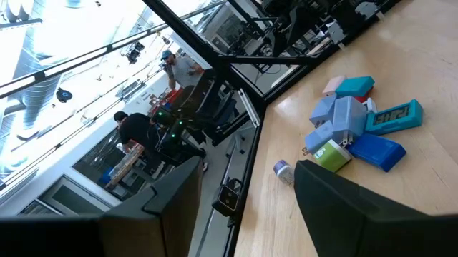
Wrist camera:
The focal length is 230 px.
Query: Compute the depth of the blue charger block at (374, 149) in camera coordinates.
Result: Maybe 11.6 in.
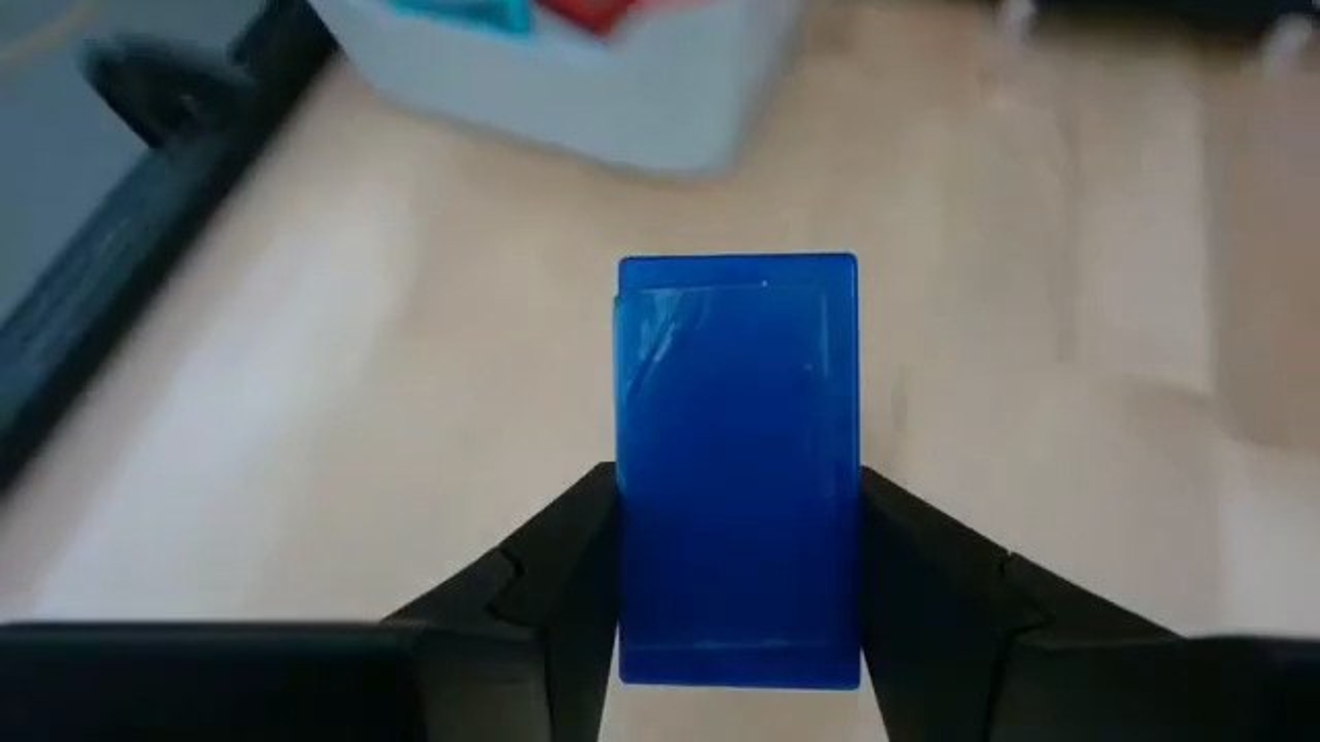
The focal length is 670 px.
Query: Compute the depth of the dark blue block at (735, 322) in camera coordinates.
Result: Maybe 3.8 in.
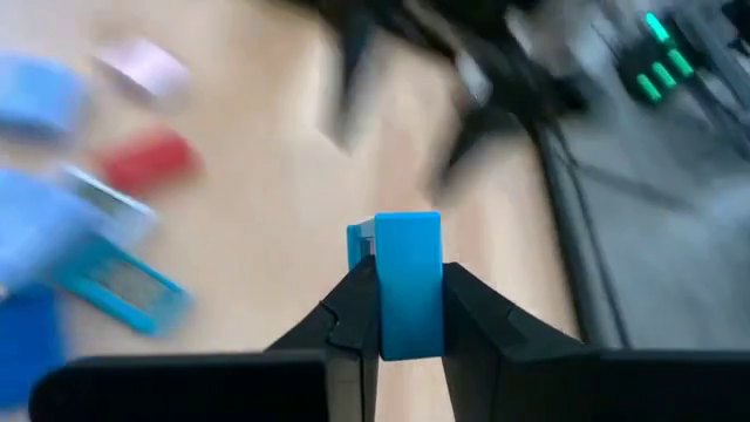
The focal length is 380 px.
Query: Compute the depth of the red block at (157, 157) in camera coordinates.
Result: Maybe 11.8 in.
